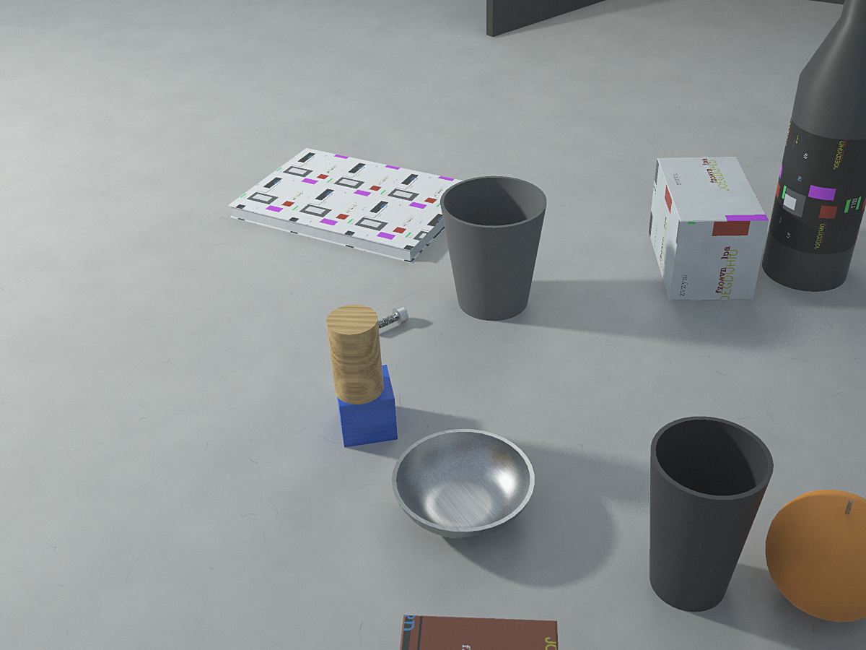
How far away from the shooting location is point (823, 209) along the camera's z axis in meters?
0.819

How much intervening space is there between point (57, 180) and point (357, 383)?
1.961 ft

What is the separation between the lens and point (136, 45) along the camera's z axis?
1.460 m

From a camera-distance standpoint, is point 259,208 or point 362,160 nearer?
point 259,208

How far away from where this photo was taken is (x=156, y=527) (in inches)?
26.11

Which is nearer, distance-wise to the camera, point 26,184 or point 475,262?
point 475,262

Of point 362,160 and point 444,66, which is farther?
point 444,66

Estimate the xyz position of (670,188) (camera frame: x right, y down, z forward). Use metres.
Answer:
(0.215, -0.123, 0.861)

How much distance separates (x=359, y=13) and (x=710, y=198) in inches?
34.89

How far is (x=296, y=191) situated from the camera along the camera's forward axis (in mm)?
1026

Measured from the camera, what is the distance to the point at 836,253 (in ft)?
2.770

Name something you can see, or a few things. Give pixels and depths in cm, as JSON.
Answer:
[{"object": "box", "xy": [706, 229], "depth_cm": 81.8}, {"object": "cup", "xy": [698, 521], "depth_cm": 53.4}]

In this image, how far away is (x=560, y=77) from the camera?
4.263 ft

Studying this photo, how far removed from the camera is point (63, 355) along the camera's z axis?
82.8 centimetres

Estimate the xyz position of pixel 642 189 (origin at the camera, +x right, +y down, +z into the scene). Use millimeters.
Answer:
(228, -147, 1035)

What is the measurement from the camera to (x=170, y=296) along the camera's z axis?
0.897m

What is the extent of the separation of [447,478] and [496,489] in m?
0.037
